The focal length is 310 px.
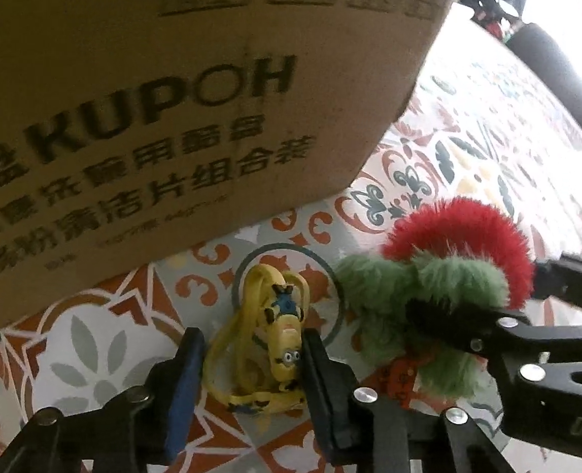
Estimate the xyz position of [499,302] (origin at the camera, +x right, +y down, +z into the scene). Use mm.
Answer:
(76, 22, 93)

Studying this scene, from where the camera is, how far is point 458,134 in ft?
0.775

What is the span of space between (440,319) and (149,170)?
109mm

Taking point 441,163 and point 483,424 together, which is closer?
point 483,424

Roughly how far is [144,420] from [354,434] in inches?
2.16

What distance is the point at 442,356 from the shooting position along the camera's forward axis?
112 millimetres

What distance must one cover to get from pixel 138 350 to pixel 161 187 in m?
0.072

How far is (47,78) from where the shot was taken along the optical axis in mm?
38

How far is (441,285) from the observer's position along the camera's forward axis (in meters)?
0.105

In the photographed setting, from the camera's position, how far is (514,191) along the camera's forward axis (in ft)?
0.732

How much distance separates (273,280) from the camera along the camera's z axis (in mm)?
109

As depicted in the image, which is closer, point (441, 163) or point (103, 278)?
point (103, 278)

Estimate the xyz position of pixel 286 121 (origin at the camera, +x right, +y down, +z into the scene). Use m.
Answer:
(-0.001, -0.035, 0.091)

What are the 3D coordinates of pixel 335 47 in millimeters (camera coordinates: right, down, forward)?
(13, -50, 71)

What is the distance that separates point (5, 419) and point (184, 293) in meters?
0.114

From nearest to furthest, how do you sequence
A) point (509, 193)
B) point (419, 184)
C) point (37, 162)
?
point (37, 162), point (419, 184), point (509, 193)

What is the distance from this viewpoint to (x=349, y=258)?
14.4cm

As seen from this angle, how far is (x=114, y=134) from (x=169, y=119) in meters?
0.014

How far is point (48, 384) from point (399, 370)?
0.156 metres

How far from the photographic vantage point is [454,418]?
0.064 meters

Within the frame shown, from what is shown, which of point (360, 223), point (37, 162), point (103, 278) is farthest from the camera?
point (360, 223)

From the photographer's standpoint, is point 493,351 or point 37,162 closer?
point 37,162

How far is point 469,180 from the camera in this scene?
20.9cm
